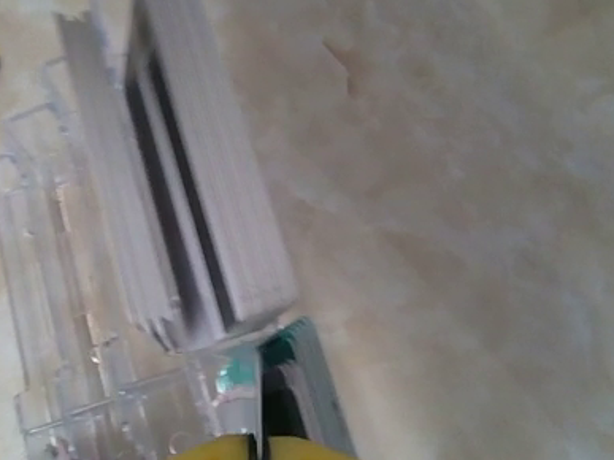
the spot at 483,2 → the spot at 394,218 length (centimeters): 10.0
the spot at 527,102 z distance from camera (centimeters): 25.2
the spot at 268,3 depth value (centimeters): 26.9
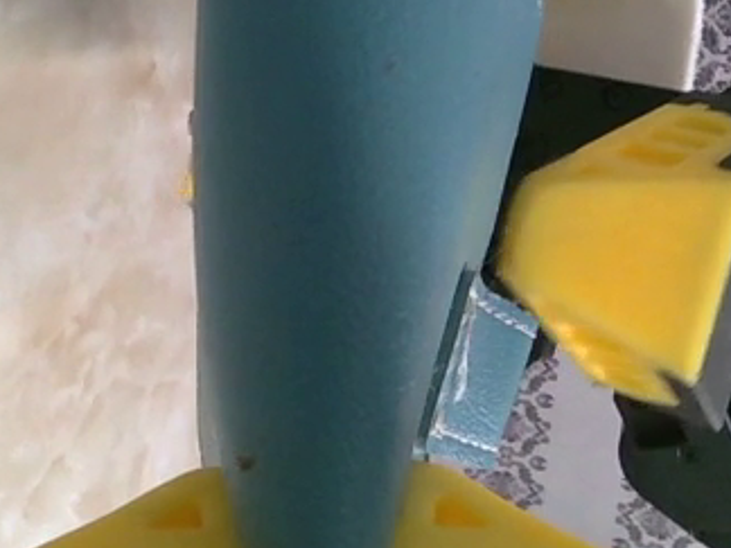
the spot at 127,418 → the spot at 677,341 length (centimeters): 21.9
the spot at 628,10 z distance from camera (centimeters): 20.4
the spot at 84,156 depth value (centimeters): 26.1
